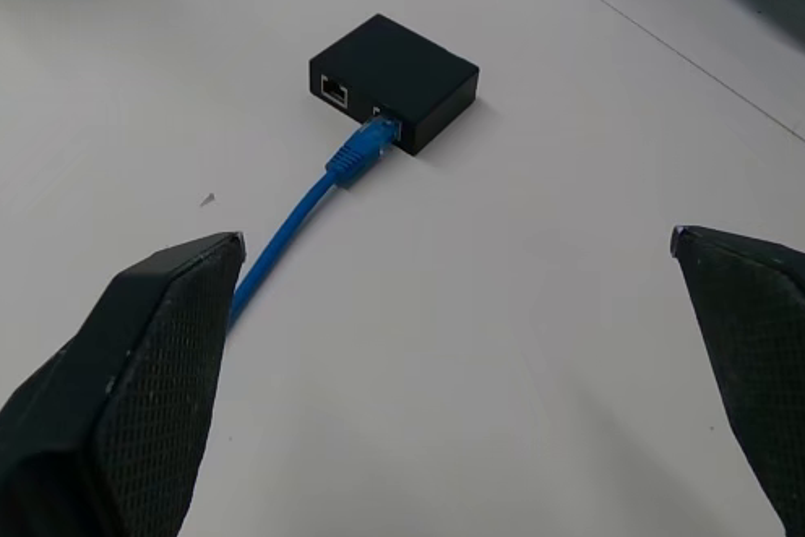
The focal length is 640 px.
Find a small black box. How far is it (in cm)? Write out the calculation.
Position in the image: (380, 70)
Opposite edges: (335, 43), (455, 117)
Size in pixels = √((455 - 335)² + (117 - 43)²) = 141 px
Real size ≈ 5.8 cm
Depth = focal length · real size / size in pixels = 640 · 5.8 / 141 = 26.3 cm
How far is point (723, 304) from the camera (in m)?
0.09
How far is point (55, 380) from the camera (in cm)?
6.3
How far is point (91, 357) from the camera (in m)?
0.07
